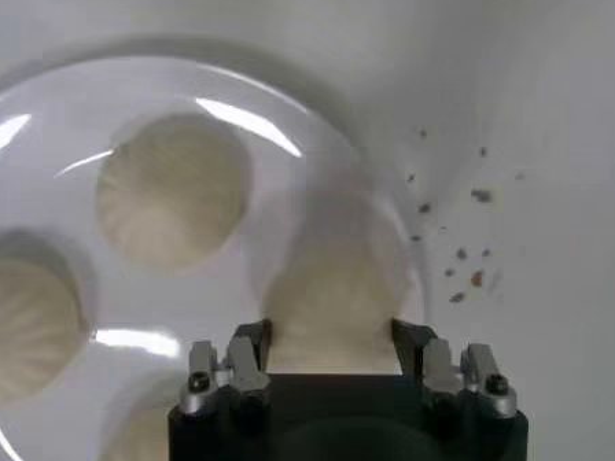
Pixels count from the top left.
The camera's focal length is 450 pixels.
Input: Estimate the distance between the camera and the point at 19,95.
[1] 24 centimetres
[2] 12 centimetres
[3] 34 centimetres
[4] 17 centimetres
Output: [1] 24 centimetres
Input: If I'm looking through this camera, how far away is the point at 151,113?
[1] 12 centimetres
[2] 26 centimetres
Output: [2] 26 centimetres
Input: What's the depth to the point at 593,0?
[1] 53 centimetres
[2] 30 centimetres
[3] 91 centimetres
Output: [2] 30 centimetres
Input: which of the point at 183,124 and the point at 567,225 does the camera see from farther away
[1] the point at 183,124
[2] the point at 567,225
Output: [2] the point at 567,225
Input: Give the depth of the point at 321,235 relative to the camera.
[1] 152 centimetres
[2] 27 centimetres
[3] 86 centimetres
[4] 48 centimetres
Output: [2] 27 centimetres
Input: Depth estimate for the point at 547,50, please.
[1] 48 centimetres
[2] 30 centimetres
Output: [2] 30 centimetres
